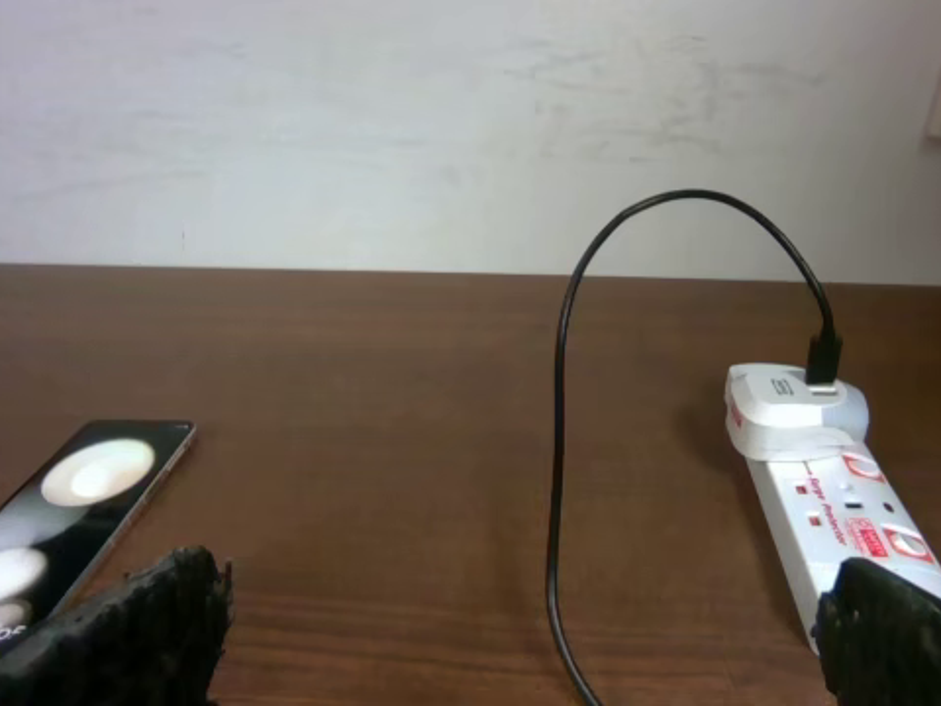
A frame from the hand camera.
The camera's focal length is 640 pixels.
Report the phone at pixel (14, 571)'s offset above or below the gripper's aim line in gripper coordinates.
The up/down move of the end effector in its own frame that lines it up with the phone at pixel (14, 571) is 14.9 cm down.
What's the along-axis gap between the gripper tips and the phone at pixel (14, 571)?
Projected onto the approach axis, the distance from the fingertips to the phone at pixel (14, 571) comes to 15.6 cm.
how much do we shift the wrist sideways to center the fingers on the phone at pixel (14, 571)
Seen from the wrist camera, the phone at pixel (14, 571) is offset from the fingertips by 24.7 cm left.
